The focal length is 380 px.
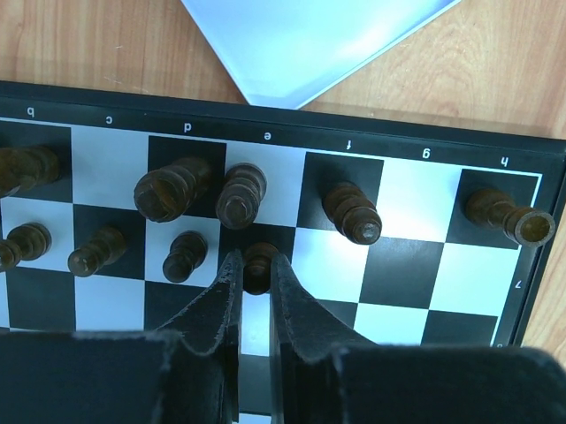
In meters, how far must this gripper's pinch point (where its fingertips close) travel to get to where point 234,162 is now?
0.040

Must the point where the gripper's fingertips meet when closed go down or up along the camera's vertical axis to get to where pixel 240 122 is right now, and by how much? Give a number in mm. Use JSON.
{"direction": "up", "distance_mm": 54}

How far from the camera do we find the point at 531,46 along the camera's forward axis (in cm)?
16.2

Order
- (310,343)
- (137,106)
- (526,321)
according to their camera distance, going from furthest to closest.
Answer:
(526,321), (137,106), (310,343)

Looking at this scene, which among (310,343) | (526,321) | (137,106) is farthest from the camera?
(526,321)

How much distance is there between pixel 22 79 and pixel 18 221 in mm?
62

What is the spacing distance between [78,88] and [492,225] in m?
0.170

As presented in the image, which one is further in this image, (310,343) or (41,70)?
(41,70)

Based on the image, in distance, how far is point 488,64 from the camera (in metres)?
0.163

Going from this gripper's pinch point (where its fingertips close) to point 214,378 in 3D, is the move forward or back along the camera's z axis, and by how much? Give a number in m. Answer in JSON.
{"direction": "back", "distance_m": 0.103}

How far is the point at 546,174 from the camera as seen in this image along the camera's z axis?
15.9cm

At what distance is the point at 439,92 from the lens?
166 mm

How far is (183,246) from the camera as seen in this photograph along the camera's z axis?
0.152m

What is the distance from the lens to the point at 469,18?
0.159 meters

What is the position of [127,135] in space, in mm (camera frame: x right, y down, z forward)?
(-62, -31, 150)

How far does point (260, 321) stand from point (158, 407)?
0.144 meters

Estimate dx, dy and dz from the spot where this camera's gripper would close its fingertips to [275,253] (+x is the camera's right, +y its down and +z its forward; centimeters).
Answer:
(0.6, -0.2, 0.5)

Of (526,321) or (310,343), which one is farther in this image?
(526,321)

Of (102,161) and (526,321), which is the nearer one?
(102,161)

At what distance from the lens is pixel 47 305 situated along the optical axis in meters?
0.167

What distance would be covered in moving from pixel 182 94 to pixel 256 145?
0.042 m

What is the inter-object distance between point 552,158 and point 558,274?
6.4cm

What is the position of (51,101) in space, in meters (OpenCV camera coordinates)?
(-0.092, -0.044, 0.146)

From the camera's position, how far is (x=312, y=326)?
79mm

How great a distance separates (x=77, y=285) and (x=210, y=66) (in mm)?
112

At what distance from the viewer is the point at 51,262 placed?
0.162 metres

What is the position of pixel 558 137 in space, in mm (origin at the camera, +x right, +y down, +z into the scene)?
(119, -32, 171)
